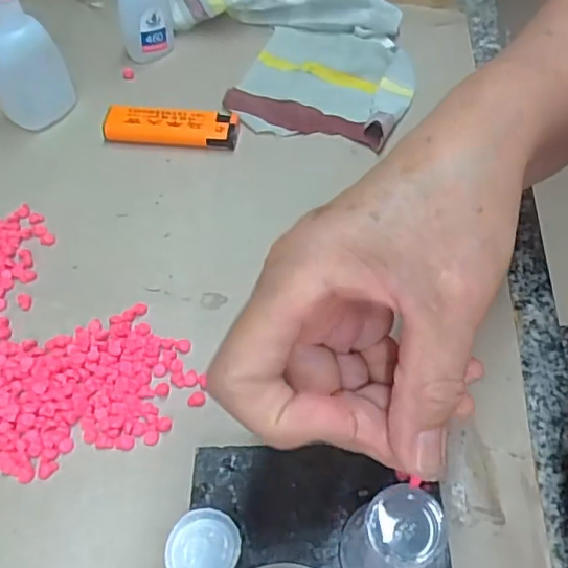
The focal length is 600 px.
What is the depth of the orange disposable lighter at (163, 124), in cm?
37.2
